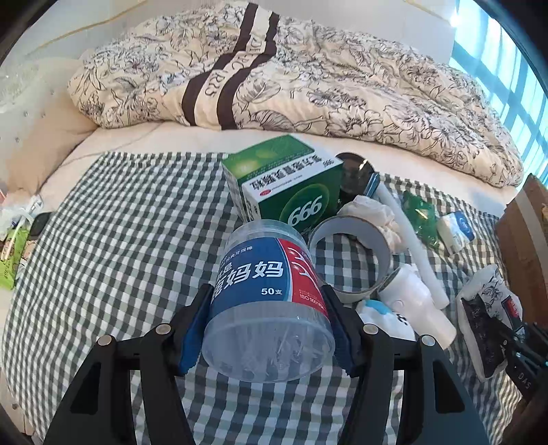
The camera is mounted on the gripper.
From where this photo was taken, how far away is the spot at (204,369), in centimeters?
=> 14.6 centimeters
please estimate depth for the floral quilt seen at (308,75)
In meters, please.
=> 0.433 meters
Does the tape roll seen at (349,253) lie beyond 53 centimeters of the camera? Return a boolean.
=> False
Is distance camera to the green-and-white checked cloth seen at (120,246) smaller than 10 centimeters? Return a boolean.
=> False
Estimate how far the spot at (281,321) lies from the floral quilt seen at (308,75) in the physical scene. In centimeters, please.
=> 58.8 centimeters
